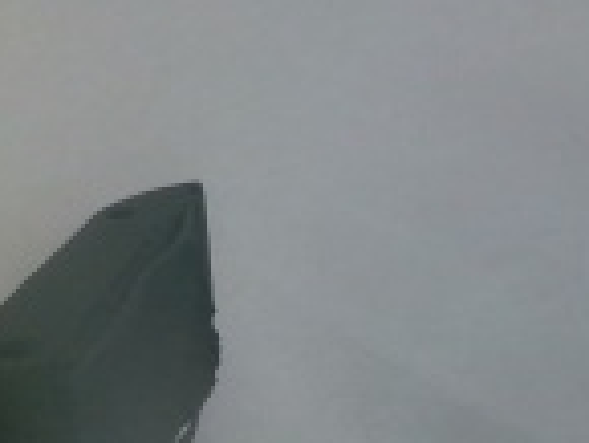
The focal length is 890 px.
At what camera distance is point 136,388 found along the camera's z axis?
0.078 m

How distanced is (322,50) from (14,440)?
0.129 metres

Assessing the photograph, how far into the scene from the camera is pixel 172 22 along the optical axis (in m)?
0.199

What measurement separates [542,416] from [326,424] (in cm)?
3.2

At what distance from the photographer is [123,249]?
83mm

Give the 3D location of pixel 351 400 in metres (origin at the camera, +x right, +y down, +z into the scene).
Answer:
(0.009, 0.027, 0.136)

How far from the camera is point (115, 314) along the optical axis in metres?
0.075

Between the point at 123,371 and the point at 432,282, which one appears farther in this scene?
the point at 432,282

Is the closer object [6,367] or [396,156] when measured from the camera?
[6,367]

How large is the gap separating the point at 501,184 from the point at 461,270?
0.019 metres

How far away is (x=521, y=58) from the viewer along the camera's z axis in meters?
0.171

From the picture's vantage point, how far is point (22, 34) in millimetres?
207

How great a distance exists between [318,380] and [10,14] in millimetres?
123

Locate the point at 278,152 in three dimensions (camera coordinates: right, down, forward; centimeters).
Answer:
(-0.2, -1.3, 17.0)

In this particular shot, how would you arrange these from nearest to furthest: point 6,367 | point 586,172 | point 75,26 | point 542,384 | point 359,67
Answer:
1. point 6,367
2. point 542,384
3. point 586,172
4. point 359,67
5. point 75,26

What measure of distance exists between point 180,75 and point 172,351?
11.2 cm

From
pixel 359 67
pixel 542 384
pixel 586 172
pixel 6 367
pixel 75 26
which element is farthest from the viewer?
pixel 75 26

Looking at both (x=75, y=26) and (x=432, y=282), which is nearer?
(x=432, y=282)

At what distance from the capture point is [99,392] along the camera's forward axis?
0.234 feet

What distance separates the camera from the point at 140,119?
18.2cm

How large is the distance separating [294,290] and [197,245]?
0.199 feet

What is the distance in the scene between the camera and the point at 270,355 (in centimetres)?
14.4

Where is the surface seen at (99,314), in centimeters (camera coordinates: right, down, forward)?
(-1.5, 0.7, 7.4)
